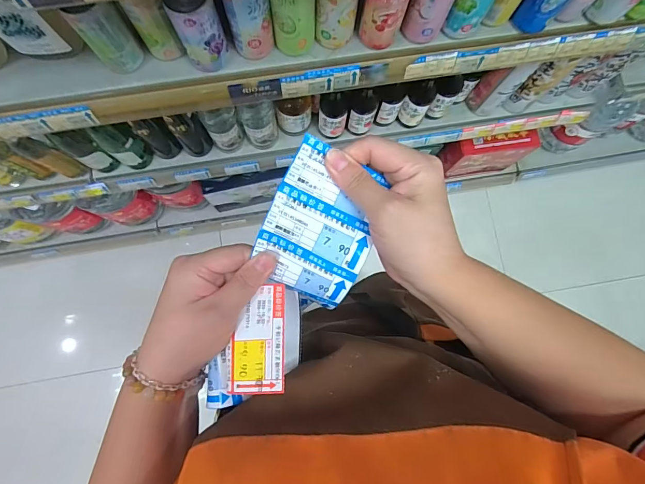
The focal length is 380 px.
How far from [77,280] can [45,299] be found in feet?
0.508

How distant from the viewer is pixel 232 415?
287 mm

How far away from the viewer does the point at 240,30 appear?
0.481 m

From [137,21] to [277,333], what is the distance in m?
0.426

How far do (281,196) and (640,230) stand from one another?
1807mm

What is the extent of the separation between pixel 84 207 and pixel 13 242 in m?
0.274

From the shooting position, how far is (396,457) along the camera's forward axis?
21.3 centimetres

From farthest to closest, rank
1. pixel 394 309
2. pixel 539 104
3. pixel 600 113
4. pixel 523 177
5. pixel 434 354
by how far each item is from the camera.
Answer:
pixel 523 177 > pixel 600 113 > pixel 539 104 > pixel 394 309 > pixel 434 354

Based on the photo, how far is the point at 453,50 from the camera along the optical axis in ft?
1.824

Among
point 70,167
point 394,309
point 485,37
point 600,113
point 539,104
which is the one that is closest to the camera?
point 394,309

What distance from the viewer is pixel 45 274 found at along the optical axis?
4.278 ft

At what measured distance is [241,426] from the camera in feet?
0.903

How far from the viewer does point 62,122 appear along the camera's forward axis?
21.38 inches

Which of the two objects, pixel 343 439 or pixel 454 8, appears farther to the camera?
pixel 454 8

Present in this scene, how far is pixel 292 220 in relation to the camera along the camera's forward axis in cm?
27.7

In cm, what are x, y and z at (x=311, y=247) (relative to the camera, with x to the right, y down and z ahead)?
(-0.8, 0.4, 28.0)

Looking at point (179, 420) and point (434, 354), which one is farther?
point (434, 354)

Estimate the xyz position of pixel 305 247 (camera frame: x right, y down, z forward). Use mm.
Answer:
(-13, 4, 281)

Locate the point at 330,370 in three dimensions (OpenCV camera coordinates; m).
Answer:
(0.006, 0.099, 0.292)

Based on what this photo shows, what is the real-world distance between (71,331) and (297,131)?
4.145 feet

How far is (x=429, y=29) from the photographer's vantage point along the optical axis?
524 mm

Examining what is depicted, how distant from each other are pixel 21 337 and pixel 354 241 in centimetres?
164.3

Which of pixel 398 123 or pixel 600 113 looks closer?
pixel 398 123
